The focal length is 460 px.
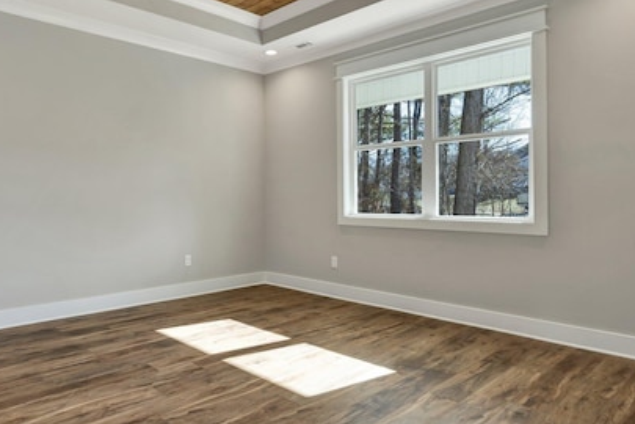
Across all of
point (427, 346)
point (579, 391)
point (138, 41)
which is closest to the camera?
point (579, 391)

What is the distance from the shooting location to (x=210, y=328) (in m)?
3.89

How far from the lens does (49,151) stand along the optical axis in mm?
3917

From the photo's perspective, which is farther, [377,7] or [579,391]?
[377,7]

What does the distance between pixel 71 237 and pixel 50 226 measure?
22cm

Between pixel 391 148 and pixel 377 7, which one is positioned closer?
pixel 377 7

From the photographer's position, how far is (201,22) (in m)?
4.53

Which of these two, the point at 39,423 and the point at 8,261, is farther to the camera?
the point at 8,261

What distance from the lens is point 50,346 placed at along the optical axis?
3.30 m

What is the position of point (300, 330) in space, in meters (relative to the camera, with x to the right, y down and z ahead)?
(-0.16, 0.99, 3.94)

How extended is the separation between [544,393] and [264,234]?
147 inches

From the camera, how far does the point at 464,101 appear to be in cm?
442

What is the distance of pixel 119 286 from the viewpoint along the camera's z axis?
4476 mm

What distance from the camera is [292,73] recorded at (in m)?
5.64

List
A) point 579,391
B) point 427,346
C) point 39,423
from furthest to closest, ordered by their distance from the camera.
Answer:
point 427,346 > point 579,391 > point 39,423

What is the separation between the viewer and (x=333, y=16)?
14.6 feet

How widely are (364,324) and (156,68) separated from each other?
3.33 m

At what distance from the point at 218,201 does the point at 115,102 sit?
5.42 feet

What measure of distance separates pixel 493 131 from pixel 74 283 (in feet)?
13.2

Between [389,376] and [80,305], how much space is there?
291 centimetres

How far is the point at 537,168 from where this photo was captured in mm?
3934

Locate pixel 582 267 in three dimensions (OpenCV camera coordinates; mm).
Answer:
(1927, 405, 3761)

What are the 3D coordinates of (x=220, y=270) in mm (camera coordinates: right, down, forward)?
(-1178, 700, 5455)
